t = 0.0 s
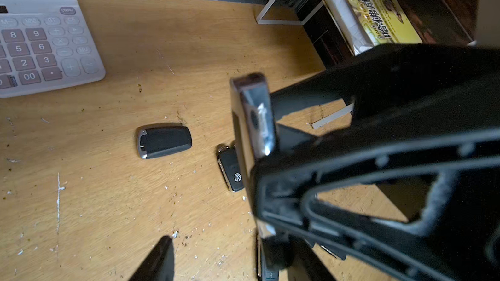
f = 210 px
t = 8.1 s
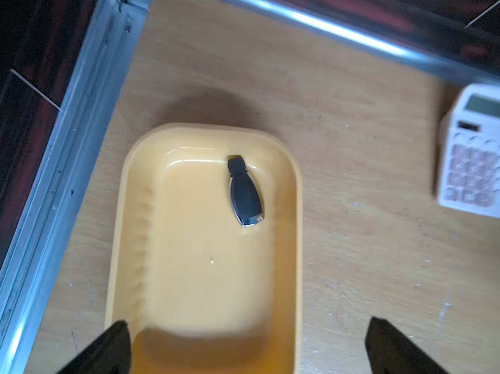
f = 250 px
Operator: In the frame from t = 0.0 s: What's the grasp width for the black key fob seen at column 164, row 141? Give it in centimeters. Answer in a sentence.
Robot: A gripper closing on the black key fob seen at column 164, row 141 needs an opening of about 4.4 cm.
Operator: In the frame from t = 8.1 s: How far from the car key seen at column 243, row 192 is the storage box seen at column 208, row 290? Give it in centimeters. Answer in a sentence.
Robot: The segment joining the storage box seen at column 208, row 290 and the car key seen at column 243, row 192 has a length of 11.0 cm.
